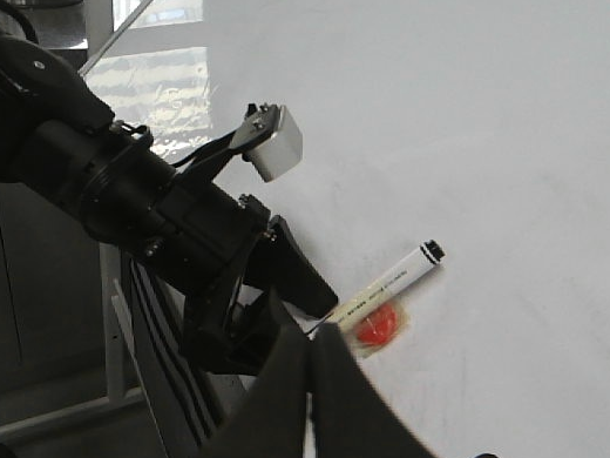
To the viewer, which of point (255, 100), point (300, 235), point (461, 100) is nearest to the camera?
point (461, 100)

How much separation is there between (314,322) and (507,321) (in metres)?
0.13

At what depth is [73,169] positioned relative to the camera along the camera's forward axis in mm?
291

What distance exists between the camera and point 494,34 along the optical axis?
0.41 meters

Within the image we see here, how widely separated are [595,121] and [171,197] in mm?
250

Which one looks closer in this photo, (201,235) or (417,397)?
(201,235)

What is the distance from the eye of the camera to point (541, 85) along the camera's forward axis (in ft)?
1.22

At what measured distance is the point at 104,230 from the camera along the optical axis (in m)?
0.30

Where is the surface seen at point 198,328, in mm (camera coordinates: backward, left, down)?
(-275, 50, 47)

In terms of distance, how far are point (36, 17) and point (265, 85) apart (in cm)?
63.7

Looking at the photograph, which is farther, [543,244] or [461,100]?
[461,100]

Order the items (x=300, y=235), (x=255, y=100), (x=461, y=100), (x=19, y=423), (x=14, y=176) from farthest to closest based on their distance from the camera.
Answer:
(x=19, y=423) → (x=255, y=100) → (x=300, y=235) → (x=461, y=100) → (x=14, y=176)

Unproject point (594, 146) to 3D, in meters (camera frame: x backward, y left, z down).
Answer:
(-0.335, -0.169, -0.048)

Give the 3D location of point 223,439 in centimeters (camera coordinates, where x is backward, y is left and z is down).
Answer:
(-7.5, 1.0, 2.7)

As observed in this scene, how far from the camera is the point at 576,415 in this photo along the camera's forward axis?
0.29m

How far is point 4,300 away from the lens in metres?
1.17

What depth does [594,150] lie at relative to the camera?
0.33m

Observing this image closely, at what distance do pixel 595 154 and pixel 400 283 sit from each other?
0.454ft

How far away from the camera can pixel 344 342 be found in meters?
0.10

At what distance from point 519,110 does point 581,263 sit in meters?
0.11

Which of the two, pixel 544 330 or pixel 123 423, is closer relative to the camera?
pixel 544 330

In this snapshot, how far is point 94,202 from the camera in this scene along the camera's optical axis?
293 mm
